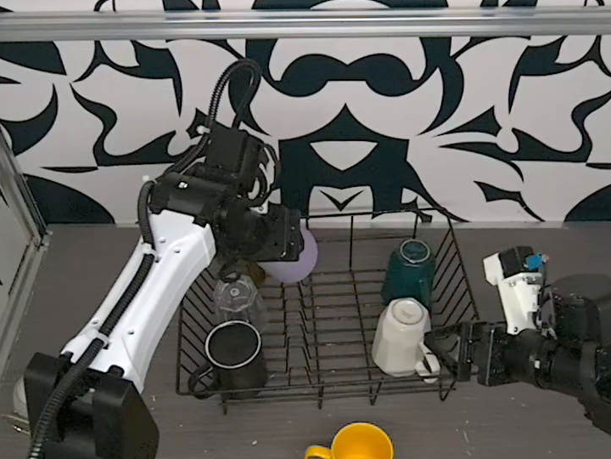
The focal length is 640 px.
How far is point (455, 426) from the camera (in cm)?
97.2
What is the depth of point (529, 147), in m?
1.143
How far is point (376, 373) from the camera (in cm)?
100.8
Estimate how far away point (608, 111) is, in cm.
109.6
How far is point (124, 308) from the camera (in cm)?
55.9
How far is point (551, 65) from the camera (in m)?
1.026
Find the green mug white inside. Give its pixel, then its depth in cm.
(410, 273), 101.4 cm
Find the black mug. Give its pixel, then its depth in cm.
(234, 367), 89.8 cm
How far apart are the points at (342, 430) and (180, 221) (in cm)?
38.9
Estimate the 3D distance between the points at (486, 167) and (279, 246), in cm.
54.8
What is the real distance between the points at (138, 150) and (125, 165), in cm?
4.8
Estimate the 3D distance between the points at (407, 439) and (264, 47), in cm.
64.2
